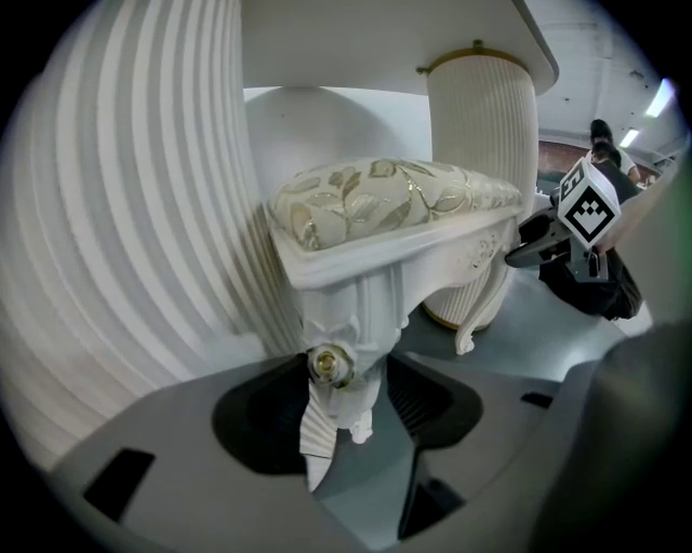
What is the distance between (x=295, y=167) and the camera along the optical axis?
1.380 ft

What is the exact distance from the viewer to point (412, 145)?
19.37 inches

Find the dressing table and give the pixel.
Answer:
(130, 216)

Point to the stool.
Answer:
(378,205)

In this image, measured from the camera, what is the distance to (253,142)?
1.133 feet
